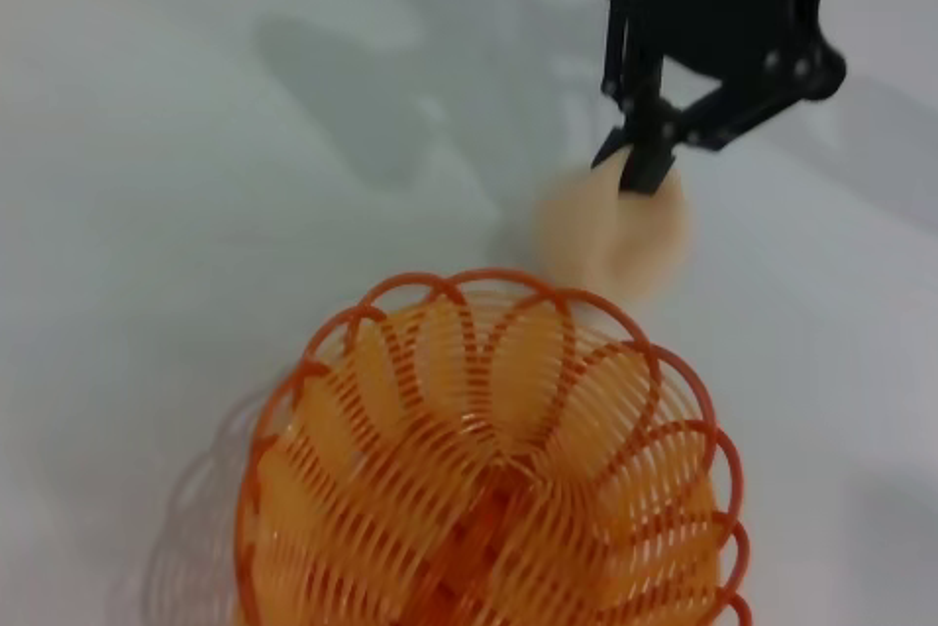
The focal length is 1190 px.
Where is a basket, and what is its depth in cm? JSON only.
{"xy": [481, 524], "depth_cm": 34.9}
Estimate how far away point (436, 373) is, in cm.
37.3
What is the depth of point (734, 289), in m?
0.489
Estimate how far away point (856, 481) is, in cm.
43.5
